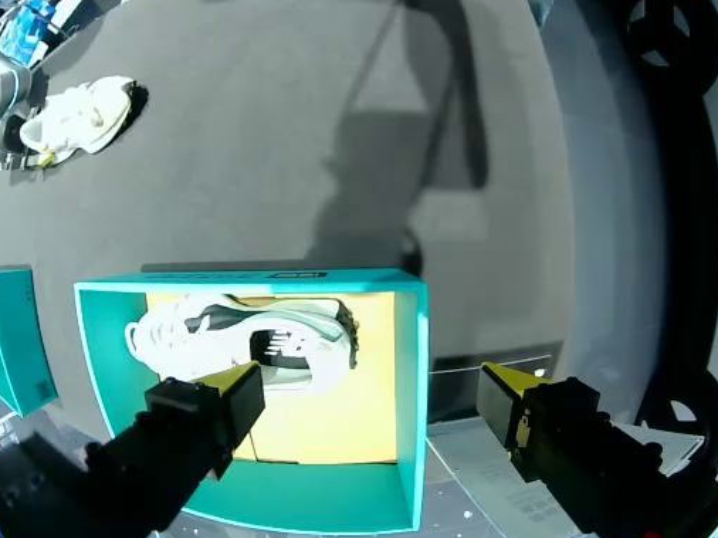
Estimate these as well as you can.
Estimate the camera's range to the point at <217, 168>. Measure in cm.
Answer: 34.9 centimeters
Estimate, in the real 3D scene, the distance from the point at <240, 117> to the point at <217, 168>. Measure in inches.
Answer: 3.0 inches
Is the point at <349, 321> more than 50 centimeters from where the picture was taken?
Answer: no
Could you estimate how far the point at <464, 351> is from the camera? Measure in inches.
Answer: 14.7 inches
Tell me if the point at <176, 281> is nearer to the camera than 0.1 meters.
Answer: no
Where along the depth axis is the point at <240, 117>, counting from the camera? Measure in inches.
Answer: 13.5 inches
